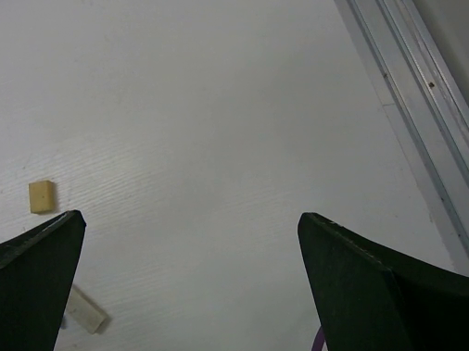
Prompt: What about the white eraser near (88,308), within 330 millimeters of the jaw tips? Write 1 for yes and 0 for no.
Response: 1

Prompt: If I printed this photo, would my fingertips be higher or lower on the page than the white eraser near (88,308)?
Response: Higher.

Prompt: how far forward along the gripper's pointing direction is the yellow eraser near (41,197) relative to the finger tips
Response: 14.4 centimeters.

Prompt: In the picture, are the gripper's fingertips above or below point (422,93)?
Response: Below.

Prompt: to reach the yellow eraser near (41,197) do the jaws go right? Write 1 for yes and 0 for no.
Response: 0

